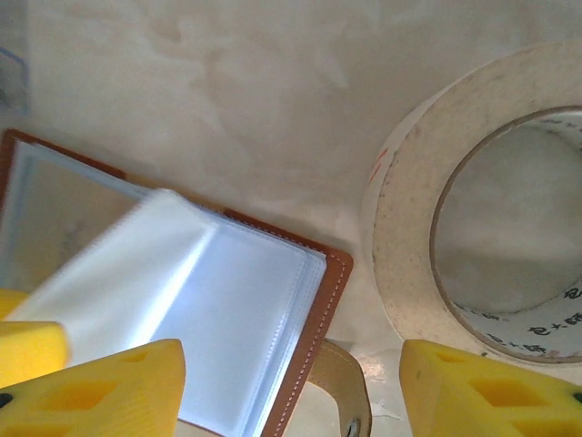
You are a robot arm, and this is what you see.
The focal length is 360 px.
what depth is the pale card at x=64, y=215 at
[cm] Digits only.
15.0
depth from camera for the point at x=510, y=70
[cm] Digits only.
10.2
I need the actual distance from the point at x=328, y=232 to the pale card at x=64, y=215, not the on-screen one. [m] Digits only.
0.112
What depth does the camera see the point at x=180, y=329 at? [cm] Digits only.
15.2
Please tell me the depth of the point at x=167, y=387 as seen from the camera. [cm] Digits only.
8.2
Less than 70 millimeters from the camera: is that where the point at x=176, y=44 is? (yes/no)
no
